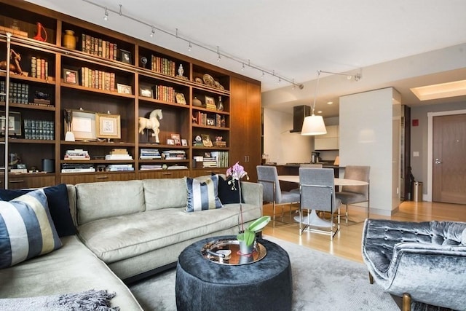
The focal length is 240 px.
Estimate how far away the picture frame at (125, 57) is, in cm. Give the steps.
Endpoints: (125, 50), (125, 63)
Actual size ~ 17.9 cm
Apparent size = 63 - 50 = 13 px
Distance = focal length * actual size / apparent size = 240 * 17.9 / 13 = 330.5 cm
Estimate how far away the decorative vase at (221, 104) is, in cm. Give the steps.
Endpoints: (219, 95), (222, 110)
Actual size ~ 29.4 cm
Apparent size = sqrt((222 - 219)**2 + (110 - 95)**2) = 15 px
Distance = focal length * actual size / apparent size = 240 * 29.4 / 15 = 470.4 cm
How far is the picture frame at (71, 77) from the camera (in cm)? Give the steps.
Endpoints: (71, 69), (71, 83)
Actual size ~ 17.5 cm
Apparent size = 83 - 69 = 14 px
Distance = focal length * actual size / apparent size = 240 * 17.5 / 14 = 300.0 cm
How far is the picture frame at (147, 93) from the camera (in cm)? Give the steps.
Endpoints: (139, 92), (153, 94)
Actual size ~ 20.7 cm
Apparent size = sqrt((153 - 139)**2 + (94 - 92)**2) = 14 px
Distance = focal length * actual size / apparent size = 240 * 20.7 / 14 = 354.9 cm
